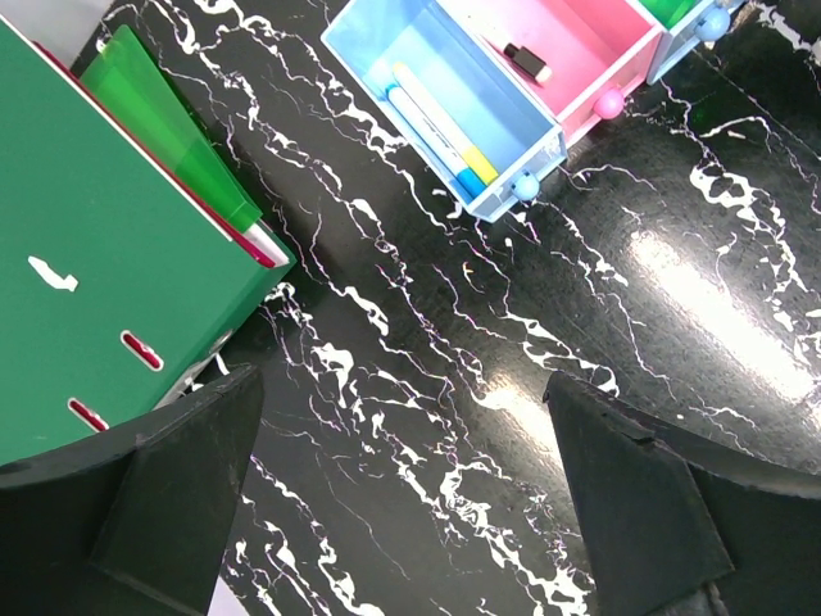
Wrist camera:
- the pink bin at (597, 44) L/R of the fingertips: right
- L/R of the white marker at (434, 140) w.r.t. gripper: right
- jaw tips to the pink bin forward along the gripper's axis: 29.7 centimeters
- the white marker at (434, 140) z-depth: 38.6 centimeters
